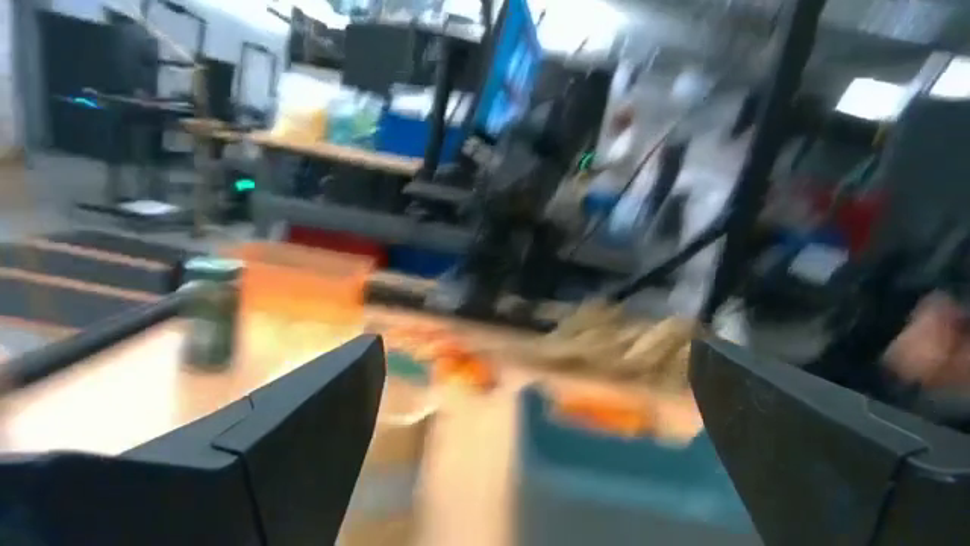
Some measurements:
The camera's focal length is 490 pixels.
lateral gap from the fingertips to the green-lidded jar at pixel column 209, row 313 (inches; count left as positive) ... 11
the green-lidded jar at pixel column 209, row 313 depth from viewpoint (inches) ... 18
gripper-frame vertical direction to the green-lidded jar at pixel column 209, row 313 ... down
